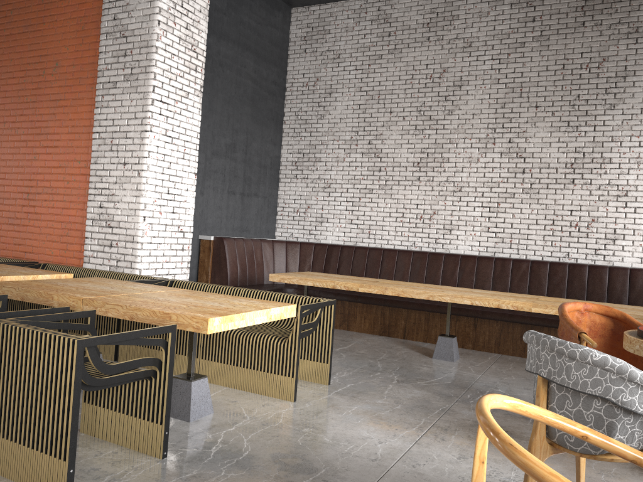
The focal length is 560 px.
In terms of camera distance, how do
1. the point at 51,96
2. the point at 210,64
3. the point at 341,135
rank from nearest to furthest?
the point at 51,96 < the point at 210,64 < the point at 341,135

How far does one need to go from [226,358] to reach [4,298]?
1.65m

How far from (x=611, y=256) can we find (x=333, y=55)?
503cm

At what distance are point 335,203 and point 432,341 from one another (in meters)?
2.79

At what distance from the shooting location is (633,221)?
22.7ft

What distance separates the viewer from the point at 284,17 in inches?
358

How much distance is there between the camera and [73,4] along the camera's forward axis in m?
6.45

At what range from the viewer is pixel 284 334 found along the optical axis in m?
4.43

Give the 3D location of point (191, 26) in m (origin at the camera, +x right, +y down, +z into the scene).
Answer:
(-1.47, -2.29, 6.28)

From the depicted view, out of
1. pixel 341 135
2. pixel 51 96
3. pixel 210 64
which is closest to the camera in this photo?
pixel 51 96

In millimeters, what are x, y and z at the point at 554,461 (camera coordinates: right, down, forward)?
(1406, 1399, 3356)

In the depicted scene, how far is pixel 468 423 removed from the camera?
3.96 meters

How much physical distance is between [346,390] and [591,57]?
217 inches

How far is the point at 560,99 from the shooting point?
7.35 meters

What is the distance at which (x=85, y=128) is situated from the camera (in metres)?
6.28

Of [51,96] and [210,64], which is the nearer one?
[51,96]

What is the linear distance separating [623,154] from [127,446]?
6593mm

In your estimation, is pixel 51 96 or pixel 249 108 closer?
pixel 51 96

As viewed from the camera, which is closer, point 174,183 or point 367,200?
point 174,183

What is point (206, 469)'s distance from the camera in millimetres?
2908

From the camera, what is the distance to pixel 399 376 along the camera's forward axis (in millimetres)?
5169

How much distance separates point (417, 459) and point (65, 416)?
192 cm

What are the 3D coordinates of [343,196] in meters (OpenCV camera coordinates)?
(0.35, -0.51, 8.70)
